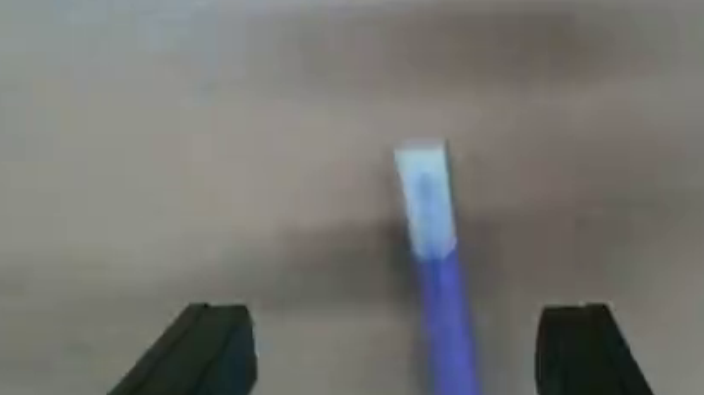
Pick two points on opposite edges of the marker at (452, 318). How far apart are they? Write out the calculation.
Physical size ~ 1.6 cm
Edge pixels: (424, 323), (468, 316)
Apparent size = sqrt((468 - 424)**2 + (323 - 316)**2) = 45 px
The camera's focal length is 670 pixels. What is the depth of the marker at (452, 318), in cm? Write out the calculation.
Depth = focal length * physical size / apparent size = 670 * 1.6 / 45 = 23.8 cm
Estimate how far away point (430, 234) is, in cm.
22.7
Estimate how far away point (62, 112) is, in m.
0.223
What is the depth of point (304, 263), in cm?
23.6
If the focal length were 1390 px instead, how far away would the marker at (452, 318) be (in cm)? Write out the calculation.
Depth = focal length * physical size / apparent size = 1390 * 1.6 / 45 = 49.4 cm
